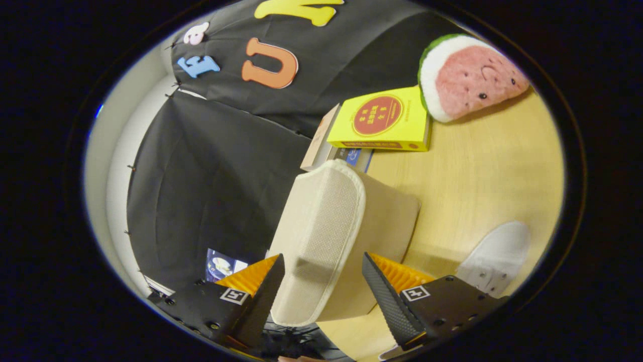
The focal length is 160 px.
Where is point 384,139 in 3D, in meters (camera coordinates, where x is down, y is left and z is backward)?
(-0.101, -0.114, -0.290)

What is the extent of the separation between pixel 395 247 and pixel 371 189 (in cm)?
10.6

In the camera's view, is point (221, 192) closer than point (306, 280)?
No

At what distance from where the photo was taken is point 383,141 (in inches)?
11.67

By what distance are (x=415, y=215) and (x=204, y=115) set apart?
4.243 ft

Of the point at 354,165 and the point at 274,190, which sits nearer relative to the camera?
the point at 354,165

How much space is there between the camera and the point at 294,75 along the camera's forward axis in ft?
1.72

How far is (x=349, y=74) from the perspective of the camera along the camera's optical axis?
455mm

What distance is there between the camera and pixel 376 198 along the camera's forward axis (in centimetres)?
16.7

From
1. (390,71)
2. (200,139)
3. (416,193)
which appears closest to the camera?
(416,193)

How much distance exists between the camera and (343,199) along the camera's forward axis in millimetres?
151

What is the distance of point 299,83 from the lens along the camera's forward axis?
0.57 m

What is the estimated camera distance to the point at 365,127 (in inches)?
13.26

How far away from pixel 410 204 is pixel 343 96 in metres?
0.59

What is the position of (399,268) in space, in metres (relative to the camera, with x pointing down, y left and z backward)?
(0.076, -0.058, -0.102)

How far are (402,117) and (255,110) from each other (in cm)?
87.8

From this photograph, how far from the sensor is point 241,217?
965 mm

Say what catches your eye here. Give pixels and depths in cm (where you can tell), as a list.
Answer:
- wooden table [482,165]
- book [319,146]: 49.1 cm
